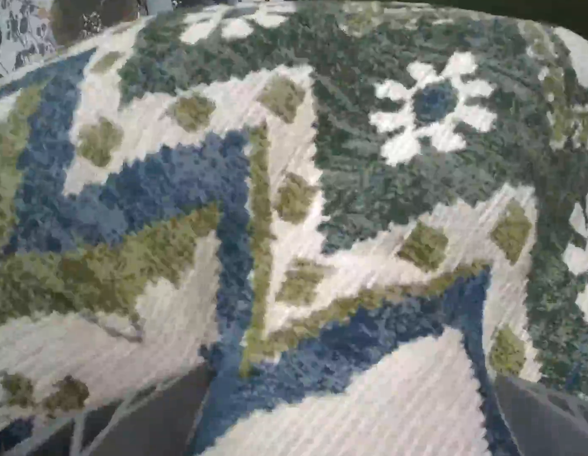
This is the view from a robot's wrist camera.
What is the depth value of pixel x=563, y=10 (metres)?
~0.51 m.

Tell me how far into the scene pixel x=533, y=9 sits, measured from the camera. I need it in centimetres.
~52 cm.

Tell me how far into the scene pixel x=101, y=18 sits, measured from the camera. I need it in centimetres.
~113 cm.

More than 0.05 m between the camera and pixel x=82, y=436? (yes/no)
Yes.

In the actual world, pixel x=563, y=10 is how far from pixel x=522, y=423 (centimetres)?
~65 cm.

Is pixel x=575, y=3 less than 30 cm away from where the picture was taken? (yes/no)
No.

